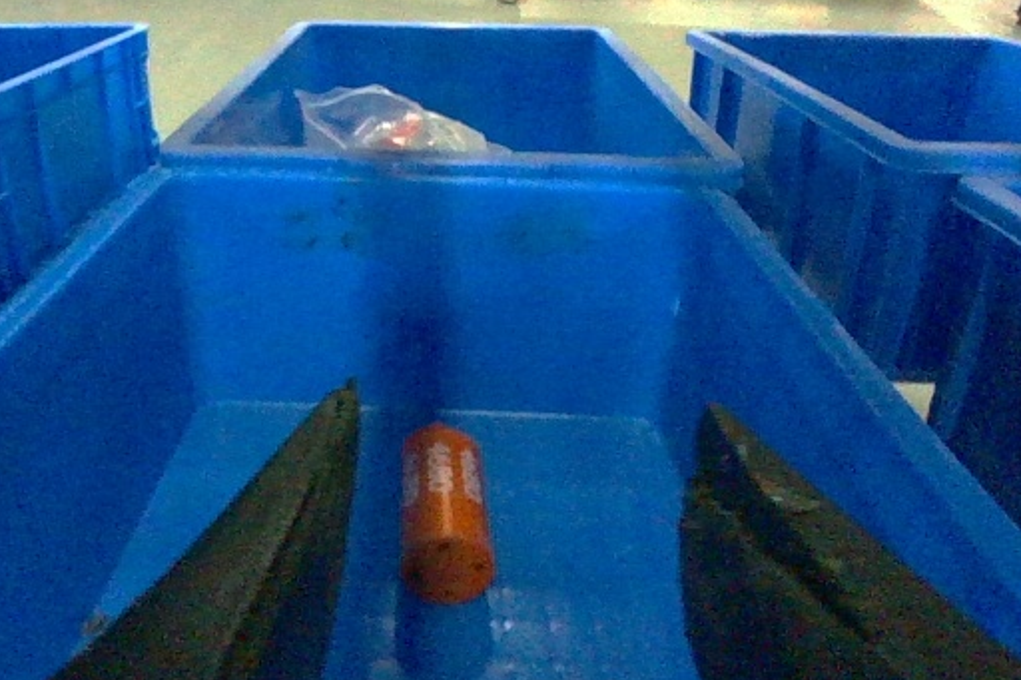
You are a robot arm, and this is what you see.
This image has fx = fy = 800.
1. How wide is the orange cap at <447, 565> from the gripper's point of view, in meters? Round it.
~0.04 meters.
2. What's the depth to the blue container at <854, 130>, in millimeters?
~514 millimeters.
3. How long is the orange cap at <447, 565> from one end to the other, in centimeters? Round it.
~9 centimeters.
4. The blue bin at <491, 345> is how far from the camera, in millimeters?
~485 millimeters.
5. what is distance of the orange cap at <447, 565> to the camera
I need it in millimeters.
~364 millimeters.
